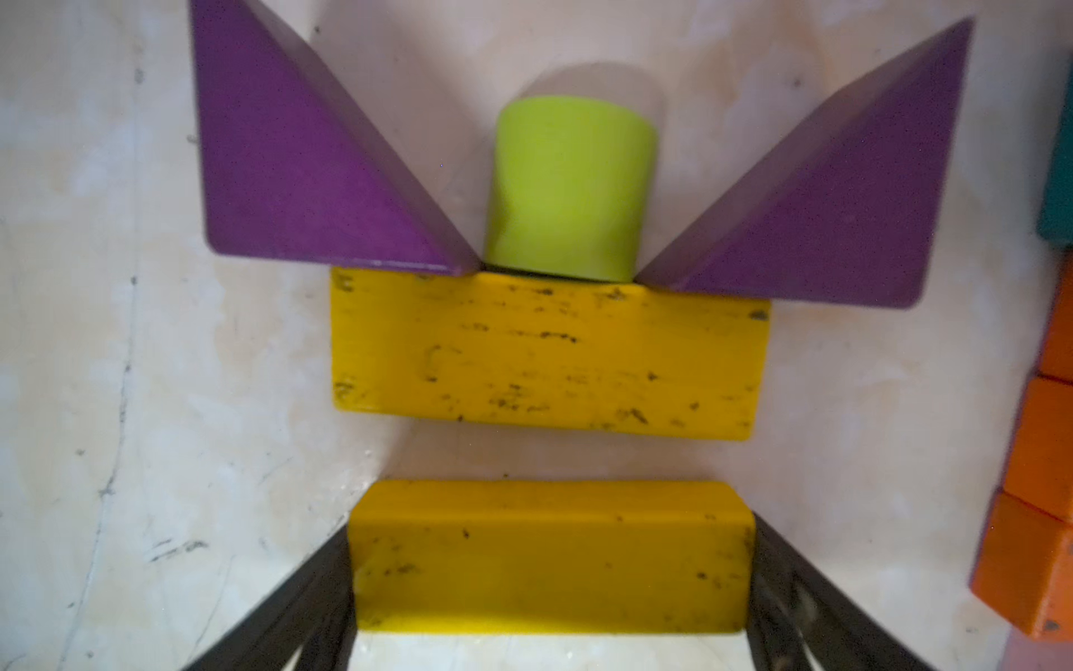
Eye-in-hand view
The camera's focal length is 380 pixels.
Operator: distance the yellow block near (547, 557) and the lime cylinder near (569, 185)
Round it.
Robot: Around 7 centimeters.
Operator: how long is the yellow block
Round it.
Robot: close to 9 centimeters
